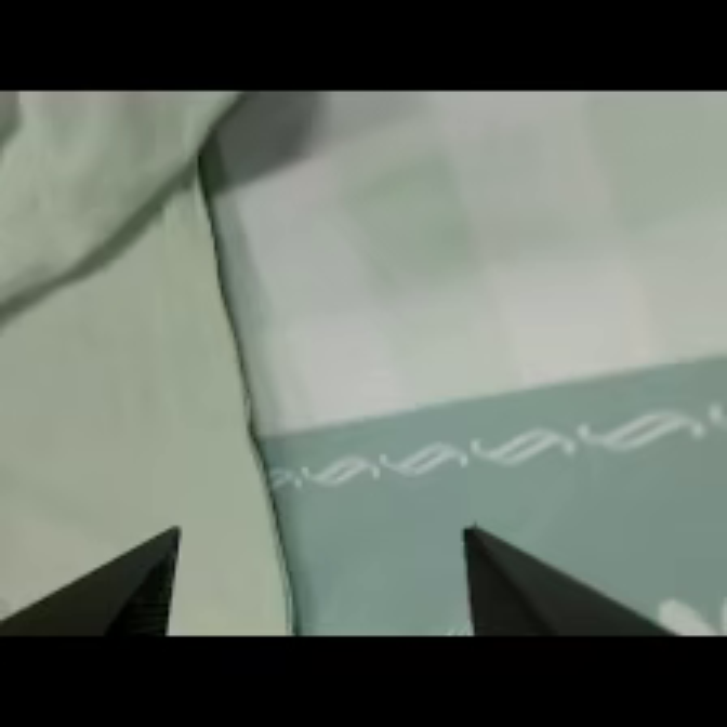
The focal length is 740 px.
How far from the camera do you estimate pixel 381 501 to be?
0.910 feet

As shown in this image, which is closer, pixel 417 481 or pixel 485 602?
pixel 485 602

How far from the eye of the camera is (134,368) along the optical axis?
1.079 feet

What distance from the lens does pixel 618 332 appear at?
0.218 meters

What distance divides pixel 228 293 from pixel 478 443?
11.2cm

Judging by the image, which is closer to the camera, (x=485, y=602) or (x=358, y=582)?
(x=485, y=602)

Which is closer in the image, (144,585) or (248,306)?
(144,585)

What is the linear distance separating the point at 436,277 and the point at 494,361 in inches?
1.31

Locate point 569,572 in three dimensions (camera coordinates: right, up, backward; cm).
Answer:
(8.3, -5.5, -24.3)

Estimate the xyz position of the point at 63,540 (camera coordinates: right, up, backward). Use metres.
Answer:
(-0.135, -0.073, -0.398)

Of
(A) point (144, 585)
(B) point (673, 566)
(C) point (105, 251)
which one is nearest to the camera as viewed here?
(A) point (144, 585)

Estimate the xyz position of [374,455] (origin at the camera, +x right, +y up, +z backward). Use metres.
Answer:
(0.022, -0.019, -0.273)

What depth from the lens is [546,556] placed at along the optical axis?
24.7 centimetres

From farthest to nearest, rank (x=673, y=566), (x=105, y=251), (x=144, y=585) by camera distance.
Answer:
(x=105, y=251), (x=673, y=566), (x=144, y=585)

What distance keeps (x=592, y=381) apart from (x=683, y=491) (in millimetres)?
41

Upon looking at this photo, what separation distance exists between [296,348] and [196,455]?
0.250 feet

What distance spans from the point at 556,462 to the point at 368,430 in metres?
0.068

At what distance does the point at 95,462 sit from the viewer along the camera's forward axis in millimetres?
363

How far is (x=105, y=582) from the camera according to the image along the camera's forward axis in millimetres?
155

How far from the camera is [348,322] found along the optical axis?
0.264 metres

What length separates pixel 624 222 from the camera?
20.8 cm

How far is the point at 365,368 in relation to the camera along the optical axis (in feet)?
0.873

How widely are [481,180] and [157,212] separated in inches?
5.24
